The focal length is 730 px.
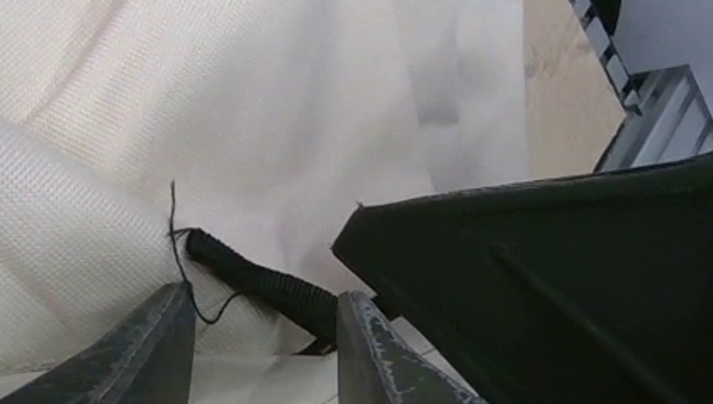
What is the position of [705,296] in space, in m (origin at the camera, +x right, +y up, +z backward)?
(0.060, -0.016, -0.132)

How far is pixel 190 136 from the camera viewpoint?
163 millimetres

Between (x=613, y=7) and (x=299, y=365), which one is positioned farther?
(x=613, y=7)

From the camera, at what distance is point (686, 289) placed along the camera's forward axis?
0.13 m

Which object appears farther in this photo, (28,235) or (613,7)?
(613,7)

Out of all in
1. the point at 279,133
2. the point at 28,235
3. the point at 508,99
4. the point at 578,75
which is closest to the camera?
the point at 28,235

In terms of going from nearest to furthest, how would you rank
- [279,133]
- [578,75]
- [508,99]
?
[279,133]
[508,99]
[578,75]

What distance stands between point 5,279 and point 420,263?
3.25 inches

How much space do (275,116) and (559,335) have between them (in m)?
0.08

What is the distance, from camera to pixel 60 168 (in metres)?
0.13

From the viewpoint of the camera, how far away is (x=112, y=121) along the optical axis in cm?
15.1

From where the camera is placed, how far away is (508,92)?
0.888 feet

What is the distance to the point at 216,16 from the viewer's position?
0.539ft

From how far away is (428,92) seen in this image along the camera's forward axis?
232 millimetres

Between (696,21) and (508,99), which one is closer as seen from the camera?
(508,99)

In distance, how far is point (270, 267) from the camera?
18.1 centimetres

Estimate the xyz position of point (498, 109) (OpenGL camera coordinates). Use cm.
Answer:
(5.0, 3.3, -26.7)

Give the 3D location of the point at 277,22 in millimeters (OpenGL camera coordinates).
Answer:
(-19, 44, -176)

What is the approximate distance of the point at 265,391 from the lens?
19.1 cm

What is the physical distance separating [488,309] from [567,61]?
0.994 feet

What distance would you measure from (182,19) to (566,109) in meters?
0.30

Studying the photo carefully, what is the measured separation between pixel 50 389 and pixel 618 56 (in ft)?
1.53

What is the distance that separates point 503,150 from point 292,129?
10.9 cm
